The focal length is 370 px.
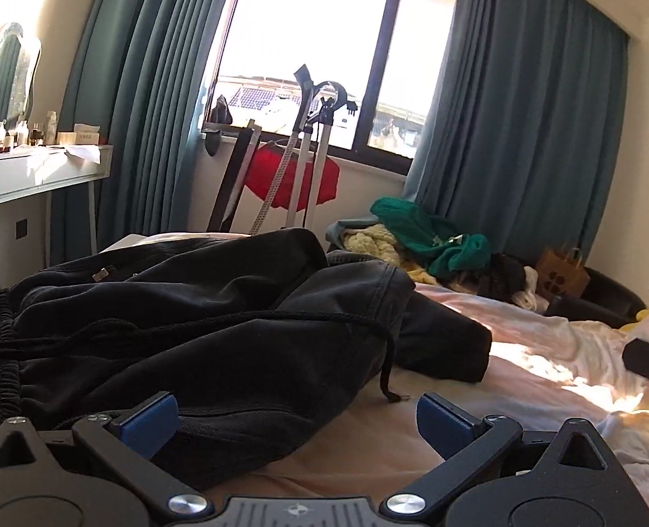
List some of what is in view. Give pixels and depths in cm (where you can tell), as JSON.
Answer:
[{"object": "sunny window", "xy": [309, 23]}, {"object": "bed", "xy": [544, 383], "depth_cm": 54.7}]

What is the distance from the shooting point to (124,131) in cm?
162.2

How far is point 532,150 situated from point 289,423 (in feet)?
6.671

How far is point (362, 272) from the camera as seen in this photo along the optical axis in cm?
40.4

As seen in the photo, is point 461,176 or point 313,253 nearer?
point 313,253

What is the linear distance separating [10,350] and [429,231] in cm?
166.7

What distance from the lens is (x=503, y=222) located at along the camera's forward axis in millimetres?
1860

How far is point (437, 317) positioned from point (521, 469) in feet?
1.453

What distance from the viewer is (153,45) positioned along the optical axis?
59.31 inches

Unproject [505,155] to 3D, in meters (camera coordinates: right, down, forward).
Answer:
(0.967, -0.594, 1.775)

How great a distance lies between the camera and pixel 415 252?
161.0 cm

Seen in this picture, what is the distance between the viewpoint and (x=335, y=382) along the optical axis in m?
0.298

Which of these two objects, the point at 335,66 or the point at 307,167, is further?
the point at 335,66

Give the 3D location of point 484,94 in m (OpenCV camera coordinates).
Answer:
(0.827, -0.887, 1.666)

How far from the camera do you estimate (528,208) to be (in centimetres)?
187.5

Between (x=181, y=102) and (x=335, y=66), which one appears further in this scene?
(x=335, y=66)

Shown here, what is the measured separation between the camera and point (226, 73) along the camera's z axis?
1854 mm

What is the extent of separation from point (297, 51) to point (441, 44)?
2.618 feet
